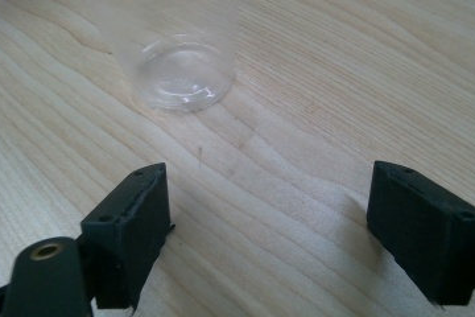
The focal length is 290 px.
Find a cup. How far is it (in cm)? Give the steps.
Location: (169, 36)
Edges: (114, 54), (234, 54)
Size in pixels = 234 - 114 = 120 px
Physical size ≈ 6.1 cm
Distance = focal length * physical size / size in pixels = 290 * 6.1 / 120 = 14.7 cm
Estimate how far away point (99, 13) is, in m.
0.165
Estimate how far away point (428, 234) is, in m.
0.064
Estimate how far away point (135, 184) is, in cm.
7.4
